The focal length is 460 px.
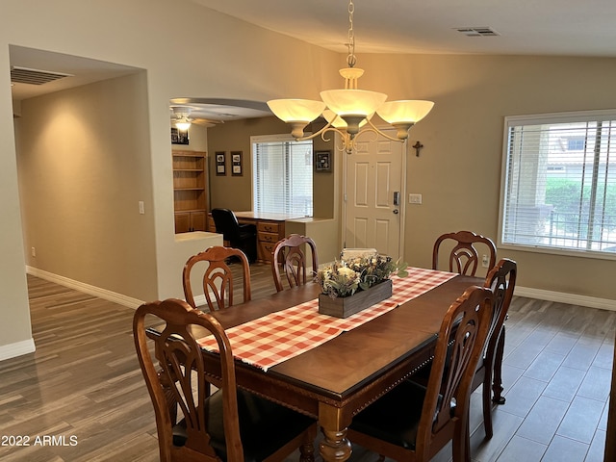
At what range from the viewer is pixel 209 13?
15.2 feet

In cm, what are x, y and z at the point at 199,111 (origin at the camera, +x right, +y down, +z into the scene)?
(-170, -188, 723)

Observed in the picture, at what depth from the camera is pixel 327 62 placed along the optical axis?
6.20 meters

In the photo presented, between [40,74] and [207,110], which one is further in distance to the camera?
[207,110]

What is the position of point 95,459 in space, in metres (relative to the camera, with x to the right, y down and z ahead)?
(-1.08, 1.16, 2.34)

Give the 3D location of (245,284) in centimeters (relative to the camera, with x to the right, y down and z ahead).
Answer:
(-37, 32, 276)

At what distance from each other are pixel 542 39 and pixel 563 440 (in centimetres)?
326

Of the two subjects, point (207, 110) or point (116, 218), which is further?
point (207, 110)

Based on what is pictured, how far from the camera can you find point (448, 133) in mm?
5645

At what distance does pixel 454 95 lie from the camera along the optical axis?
554 centimetres

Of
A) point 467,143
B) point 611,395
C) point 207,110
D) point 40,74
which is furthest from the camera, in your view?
point 207,110

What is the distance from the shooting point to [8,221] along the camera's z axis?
3.48 meters

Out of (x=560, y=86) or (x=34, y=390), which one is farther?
(x=560, y=86)

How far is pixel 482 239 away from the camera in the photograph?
3289 millimetres

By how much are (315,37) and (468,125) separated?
6.87 feet

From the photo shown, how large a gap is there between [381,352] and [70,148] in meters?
4.78

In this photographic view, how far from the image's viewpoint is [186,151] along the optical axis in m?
8.40

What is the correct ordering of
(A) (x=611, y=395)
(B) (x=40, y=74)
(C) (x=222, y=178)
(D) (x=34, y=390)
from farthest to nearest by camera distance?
(C) (x=222, y=178), (B) (x=40, y=74), (D) (x=34, y=390), (A) (x=611, y=395)

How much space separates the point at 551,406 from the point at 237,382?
7.03ft

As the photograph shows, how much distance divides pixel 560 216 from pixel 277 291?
3.64m

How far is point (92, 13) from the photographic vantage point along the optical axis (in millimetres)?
3824

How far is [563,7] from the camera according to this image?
297cm

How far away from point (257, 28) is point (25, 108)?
3.21 metres
